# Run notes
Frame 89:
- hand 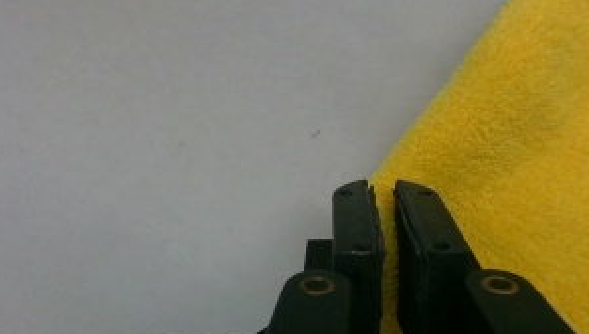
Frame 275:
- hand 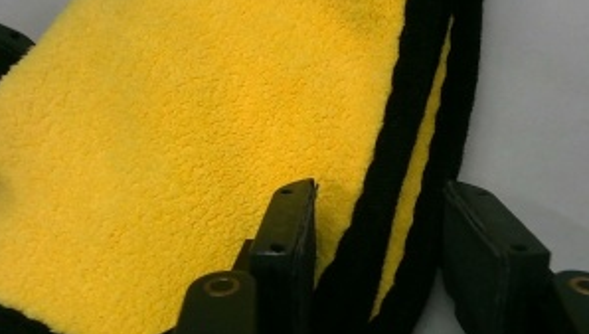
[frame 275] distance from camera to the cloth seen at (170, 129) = 122 mm.
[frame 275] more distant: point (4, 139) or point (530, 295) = Point (4, 139).
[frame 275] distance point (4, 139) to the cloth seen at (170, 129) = 48 mm.
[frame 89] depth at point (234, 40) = 154 mm.
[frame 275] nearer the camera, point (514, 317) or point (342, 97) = Point (514, 317).
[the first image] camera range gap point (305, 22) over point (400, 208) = 66 mm.
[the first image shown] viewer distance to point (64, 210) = 130 mm.
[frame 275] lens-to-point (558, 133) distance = 116 mm.
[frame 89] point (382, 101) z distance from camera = 141 mm.
